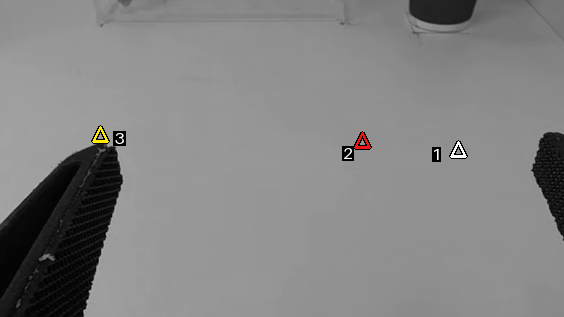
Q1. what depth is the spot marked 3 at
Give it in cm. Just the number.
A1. 38.1

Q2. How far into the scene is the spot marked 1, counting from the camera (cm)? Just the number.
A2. 36.6

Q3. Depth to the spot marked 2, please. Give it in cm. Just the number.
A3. 37.4

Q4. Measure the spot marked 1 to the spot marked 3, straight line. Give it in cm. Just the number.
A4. 24.3

